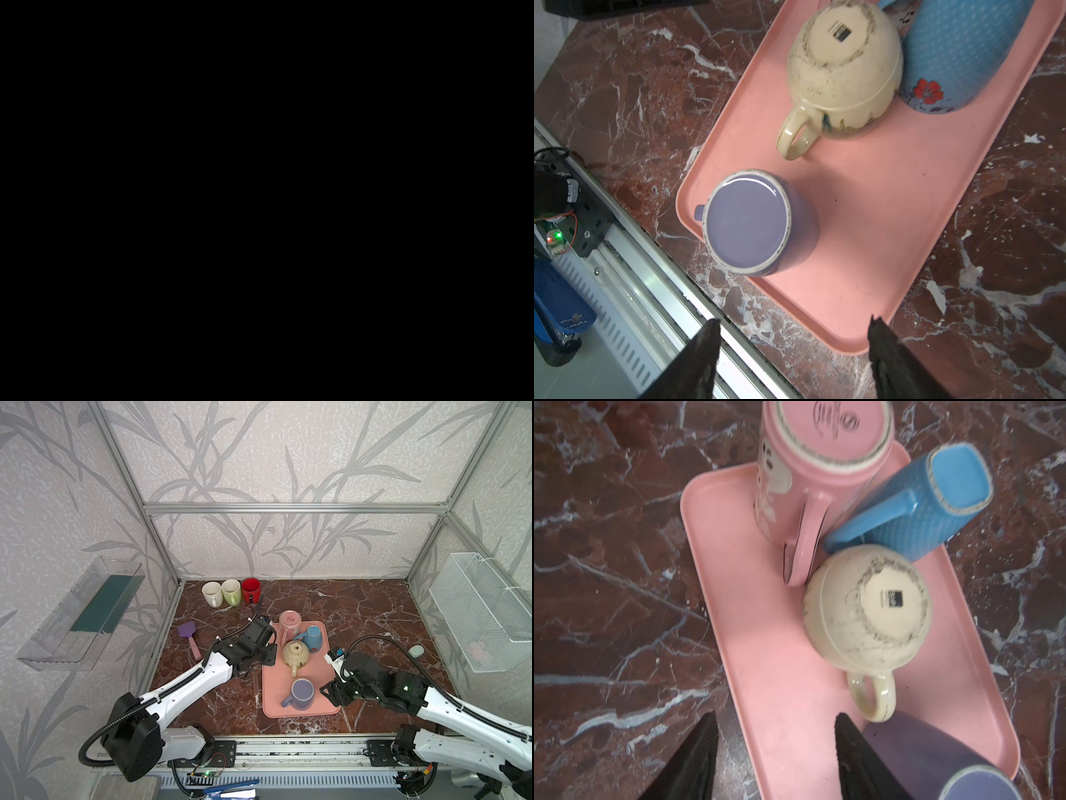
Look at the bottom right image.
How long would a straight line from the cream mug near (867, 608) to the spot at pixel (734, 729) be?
16.2 cm.
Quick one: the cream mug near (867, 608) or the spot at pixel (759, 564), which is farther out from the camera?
The spot at pixel (759, 564).
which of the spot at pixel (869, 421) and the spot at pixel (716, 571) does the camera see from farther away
The spot at pixel (716, 571).
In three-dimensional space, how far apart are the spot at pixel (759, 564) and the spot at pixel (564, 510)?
19.5 cm.
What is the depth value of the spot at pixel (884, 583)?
16.1 cm.
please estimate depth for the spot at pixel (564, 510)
19.6 cm.
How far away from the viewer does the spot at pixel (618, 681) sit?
19.0 cm.
